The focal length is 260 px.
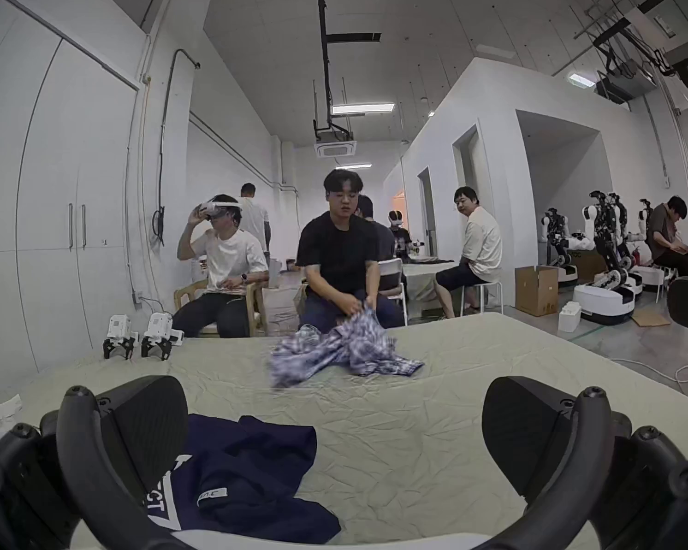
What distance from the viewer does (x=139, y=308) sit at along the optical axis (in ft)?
5.337

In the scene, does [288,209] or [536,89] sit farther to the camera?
[288,209]

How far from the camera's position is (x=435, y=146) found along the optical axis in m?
4.234

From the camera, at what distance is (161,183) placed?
1925 millimetres

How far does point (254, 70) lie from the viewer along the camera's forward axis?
15.796ft

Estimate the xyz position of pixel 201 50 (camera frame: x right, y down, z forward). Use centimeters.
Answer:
(-267.6, -420.2, 319.3)

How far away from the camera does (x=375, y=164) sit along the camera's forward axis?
8434 mm

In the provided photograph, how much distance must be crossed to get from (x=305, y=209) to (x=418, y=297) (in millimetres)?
7081

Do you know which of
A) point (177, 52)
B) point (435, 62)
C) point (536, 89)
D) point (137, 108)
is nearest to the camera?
point (137, 108)

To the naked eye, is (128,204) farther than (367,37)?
No

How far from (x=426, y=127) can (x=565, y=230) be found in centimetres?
319.8

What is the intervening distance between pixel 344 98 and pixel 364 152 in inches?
83.87

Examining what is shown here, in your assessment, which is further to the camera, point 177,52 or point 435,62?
point 435,62

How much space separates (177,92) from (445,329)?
10.557 feet

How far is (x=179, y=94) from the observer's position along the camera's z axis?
2.009 meters

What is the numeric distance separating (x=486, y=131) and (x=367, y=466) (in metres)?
3.474

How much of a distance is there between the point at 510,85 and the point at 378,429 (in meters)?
3.817

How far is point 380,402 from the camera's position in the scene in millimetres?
600

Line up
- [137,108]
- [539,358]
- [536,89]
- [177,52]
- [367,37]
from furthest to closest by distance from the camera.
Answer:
[367,37] > [536,89] > [177,52] > [137,108] > [539,358]

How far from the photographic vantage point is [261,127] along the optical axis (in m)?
7.524

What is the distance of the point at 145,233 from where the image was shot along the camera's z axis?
1746 mm

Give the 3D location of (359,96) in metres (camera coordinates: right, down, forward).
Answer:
(0.520, -5.343, 6.668)

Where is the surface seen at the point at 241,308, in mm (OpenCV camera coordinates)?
(-608, 205, 1487)
